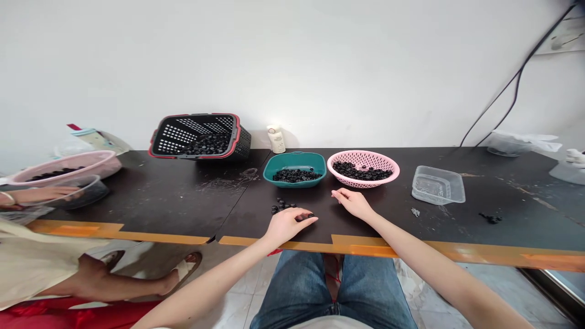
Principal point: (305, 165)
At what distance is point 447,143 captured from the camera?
69.2 centimetres

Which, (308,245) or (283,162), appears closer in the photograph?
(308,245)

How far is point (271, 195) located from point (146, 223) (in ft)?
1.22

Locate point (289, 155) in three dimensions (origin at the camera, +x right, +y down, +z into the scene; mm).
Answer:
(-65, -52, 586)

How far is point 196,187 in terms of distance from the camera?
0.56 m

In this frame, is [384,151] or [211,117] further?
[384,151]

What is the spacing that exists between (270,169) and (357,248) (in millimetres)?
393

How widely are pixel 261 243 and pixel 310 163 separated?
1.251ft

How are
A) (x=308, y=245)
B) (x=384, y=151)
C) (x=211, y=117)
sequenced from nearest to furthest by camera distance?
(x=308, y=245)
(x=211, y=117)
(x=384, y=151)

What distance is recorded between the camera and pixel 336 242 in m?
0.35

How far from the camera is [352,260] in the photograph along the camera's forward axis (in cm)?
46.2

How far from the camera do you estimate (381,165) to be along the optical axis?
544 millimetres

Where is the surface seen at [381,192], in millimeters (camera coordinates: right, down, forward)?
(253, 123, 481)

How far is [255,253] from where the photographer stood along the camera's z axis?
0.29m

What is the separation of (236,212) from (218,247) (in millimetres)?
934

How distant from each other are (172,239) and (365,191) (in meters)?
0.58

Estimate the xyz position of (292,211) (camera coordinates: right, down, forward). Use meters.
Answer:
(-0.032, 0.150, 0.353)

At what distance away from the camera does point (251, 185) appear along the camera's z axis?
0.54 meters

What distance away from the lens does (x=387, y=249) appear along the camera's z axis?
0.33 m

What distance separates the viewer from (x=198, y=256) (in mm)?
950

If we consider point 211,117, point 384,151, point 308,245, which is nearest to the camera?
point 308,245

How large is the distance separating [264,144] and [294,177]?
353 millimetres

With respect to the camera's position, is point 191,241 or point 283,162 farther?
point 283,162
